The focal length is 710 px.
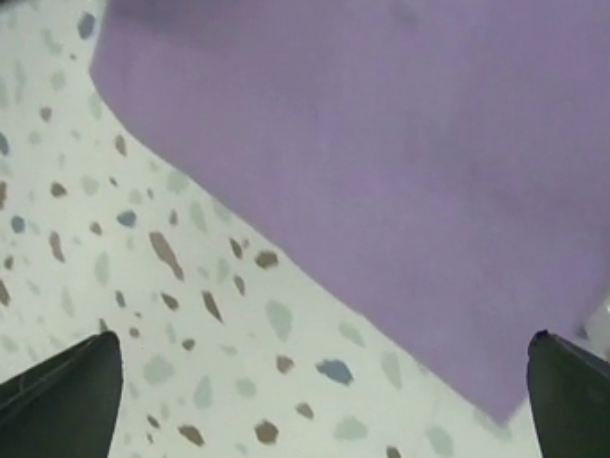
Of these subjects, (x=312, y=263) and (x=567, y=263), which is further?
(x=312, y=263)

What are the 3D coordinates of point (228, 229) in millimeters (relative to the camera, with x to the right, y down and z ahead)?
(-37, 1, 343)

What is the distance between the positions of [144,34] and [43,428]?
272mm

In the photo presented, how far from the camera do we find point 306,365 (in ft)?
1.08

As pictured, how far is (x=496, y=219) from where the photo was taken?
0.26m

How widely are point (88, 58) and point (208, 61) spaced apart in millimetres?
92

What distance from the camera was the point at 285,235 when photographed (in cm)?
32.0

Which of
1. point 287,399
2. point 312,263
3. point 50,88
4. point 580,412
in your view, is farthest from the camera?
point 50,88

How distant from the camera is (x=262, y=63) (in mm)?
311

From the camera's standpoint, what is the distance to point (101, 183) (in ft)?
1.30

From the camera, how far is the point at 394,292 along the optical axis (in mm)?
291

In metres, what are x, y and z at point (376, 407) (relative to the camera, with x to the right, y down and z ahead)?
(0.032, 0.079, 0.308)

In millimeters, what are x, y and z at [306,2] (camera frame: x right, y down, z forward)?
(1, -92, 292)

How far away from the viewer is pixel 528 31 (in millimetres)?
242

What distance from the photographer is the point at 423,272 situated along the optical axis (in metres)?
0.28

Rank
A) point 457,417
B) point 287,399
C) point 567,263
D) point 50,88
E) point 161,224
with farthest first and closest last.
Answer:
point 50,88
point 161,224
point 287,399
point 457,417
point 567,263

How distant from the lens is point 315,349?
32.3cm

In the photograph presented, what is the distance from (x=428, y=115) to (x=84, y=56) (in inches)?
8.17

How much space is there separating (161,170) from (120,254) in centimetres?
6.3

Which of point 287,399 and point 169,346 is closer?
point 287,399

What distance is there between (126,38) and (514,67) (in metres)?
0.20

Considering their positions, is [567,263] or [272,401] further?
[272,401]

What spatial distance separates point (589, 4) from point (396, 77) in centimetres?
7.4
